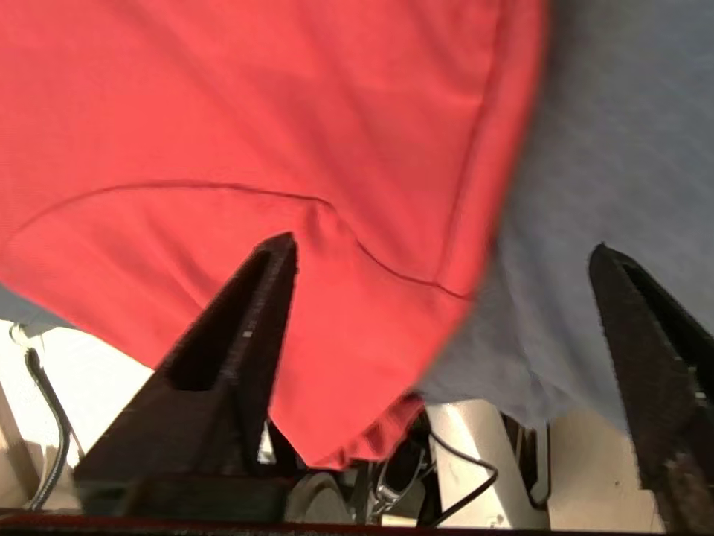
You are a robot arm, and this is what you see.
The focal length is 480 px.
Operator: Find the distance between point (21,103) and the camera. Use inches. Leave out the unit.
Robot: 7
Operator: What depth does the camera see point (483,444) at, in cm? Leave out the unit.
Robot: 54
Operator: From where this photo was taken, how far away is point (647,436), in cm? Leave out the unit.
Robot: 9
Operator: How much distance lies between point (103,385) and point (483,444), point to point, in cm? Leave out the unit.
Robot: 109
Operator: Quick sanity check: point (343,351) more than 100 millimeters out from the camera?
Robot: yes
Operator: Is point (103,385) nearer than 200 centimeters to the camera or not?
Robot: yes
